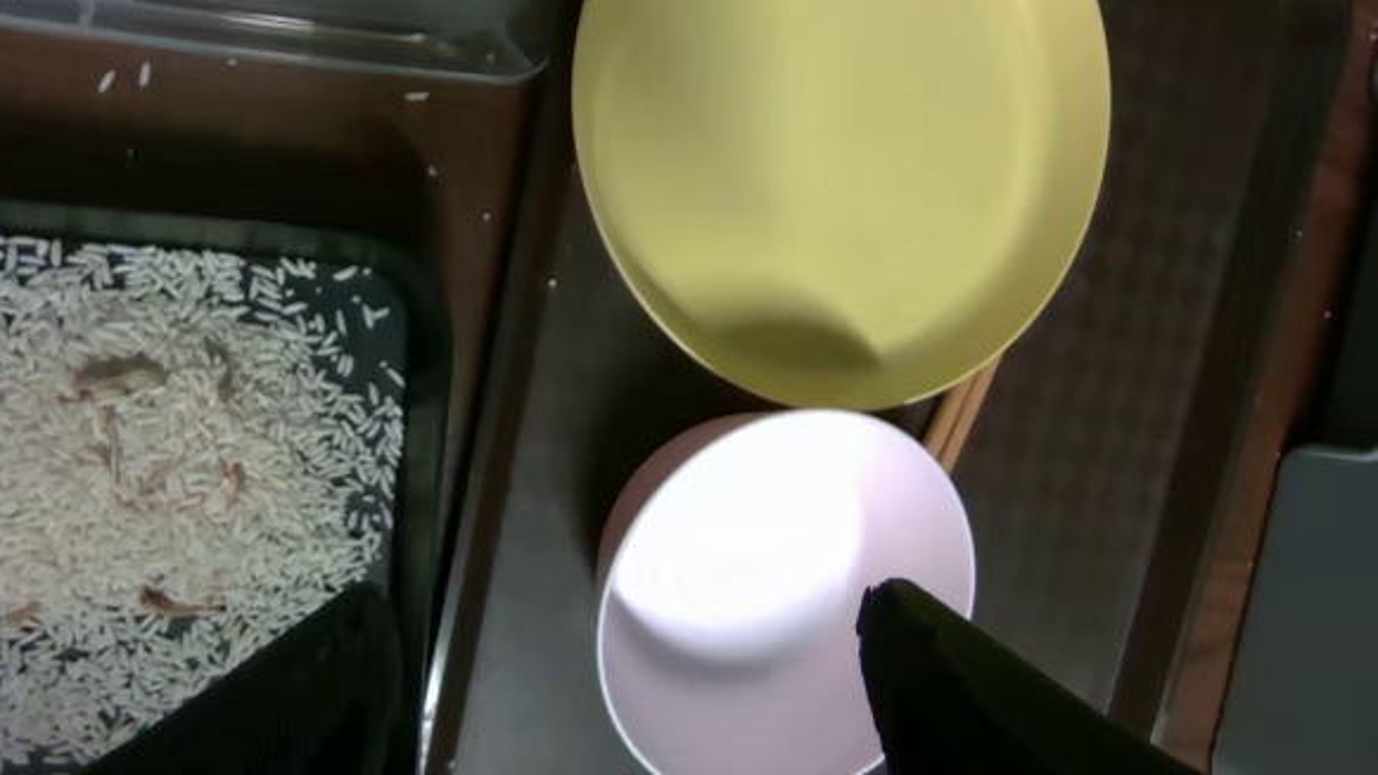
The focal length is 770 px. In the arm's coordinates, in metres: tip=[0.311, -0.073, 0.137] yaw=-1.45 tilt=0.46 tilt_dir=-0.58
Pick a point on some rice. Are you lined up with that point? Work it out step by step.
Rice: at (183, 482)
Going straight down, the gripper lands at: (477, 410)
Gap right in the image ≈ -0.079 m
Gap up in the image ≈ -0.016 m
Image right, in the arm's axes = (cos(yaw), sin(yaw)) = (cos(-1.45), sin(-1.45)) = (0.121, -0.993)
Image up, in the arm's axes = (-sin(yaw), cos(yaw)) = (0.993, 0.121)
Move = gap right × image right + gap up × image up = -0.079 × (0.121, -0.993) + (-0.016) × (0.993, 0.121) = (-0.025, 0.077) m
New position = tip + move = (0.311, -0.073) + (-0.025, 0.077) = (0.286, 0.004) m
Distance to move = √((-0.025)² + 0.077²) = 0.081 m
Lined up (within 0.02 m)? 0.081 ≥ 0.02, so no
